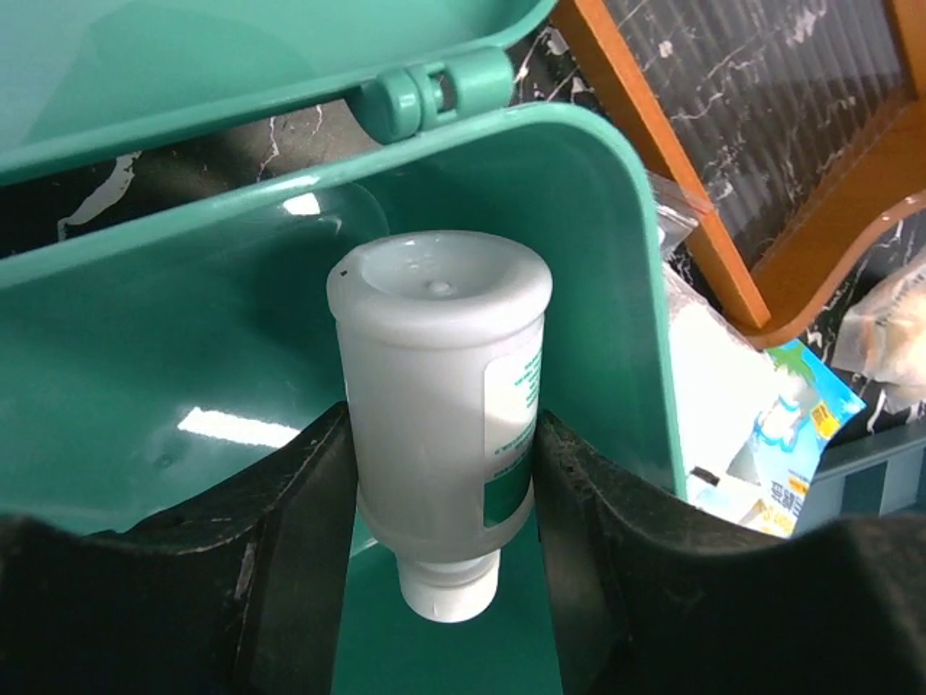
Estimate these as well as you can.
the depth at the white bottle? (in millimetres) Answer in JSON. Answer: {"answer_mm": 99}
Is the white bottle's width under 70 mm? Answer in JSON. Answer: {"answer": true}
